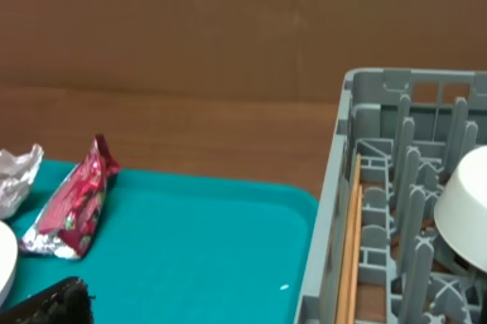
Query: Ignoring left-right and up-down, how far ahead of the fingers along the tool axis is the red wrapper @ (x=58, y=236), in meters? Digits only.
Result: 0.201
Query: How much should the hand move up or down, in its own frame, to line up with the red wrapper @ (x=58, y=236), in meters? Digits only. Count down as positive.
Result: 0.131
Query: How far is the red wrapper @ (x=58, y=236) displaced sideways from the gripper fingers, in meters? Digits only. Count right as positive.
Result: -0.186
